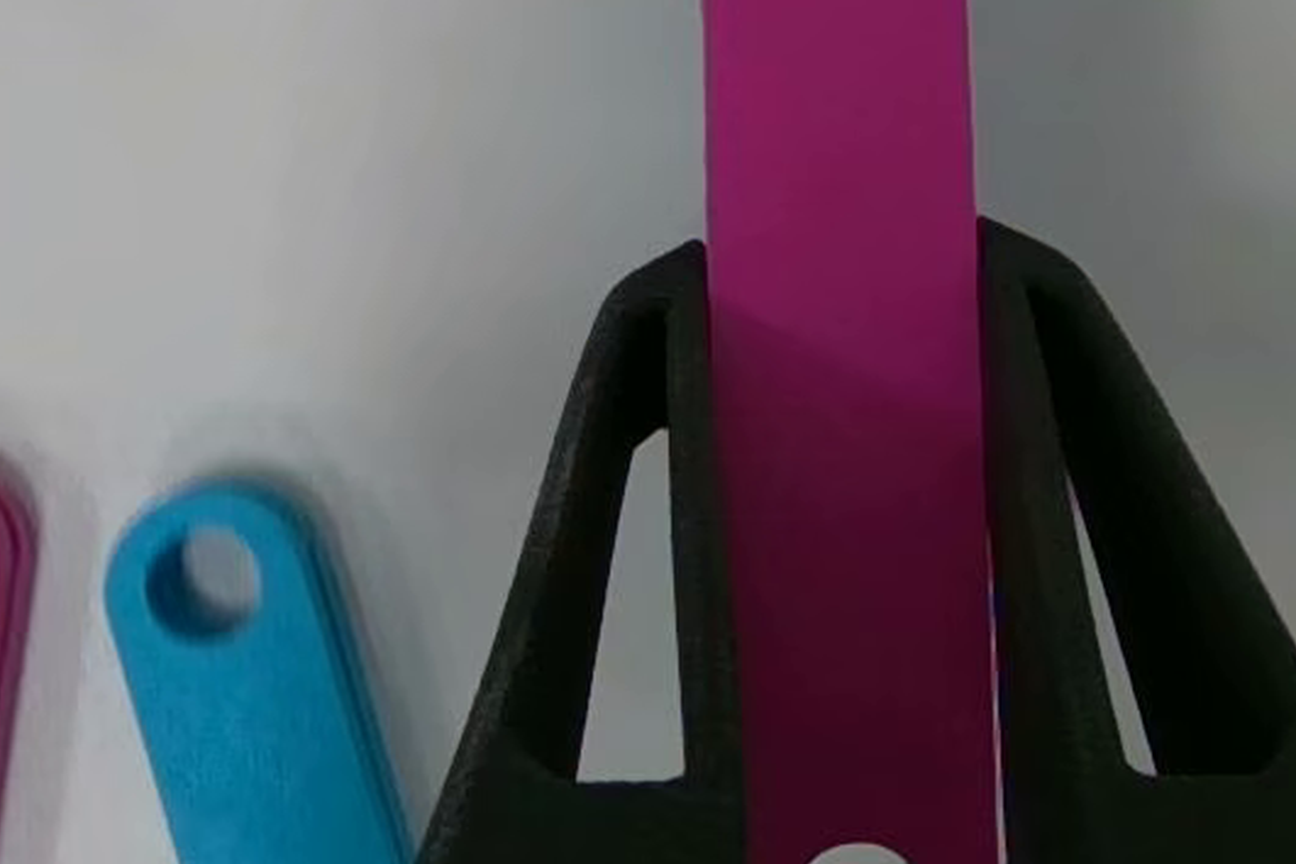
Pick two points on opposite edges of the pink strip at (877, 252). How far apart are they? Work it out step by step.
Real size ≈ 2.0 cm
Edge pixels: (705, 259), (978, 248)
Size in the image = sqrt((978 - 705)^2 + (259 - 248)^2) = 273 px
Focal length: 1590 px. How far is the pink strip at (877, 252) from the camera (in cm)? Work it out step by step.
Depth = focal length * real size / size in the image = 1590 * 2.0 / 273 = 11.6 cm
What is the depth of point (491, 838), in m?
0.084
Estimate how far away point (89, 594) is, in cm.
14.6
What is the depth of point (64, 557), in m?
0.146
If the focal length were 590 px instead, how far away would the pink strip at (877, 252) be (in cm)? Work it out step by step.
Depth = focal length * real size / size in the image = 590 * 2.0 / 273 = 4.3 cm
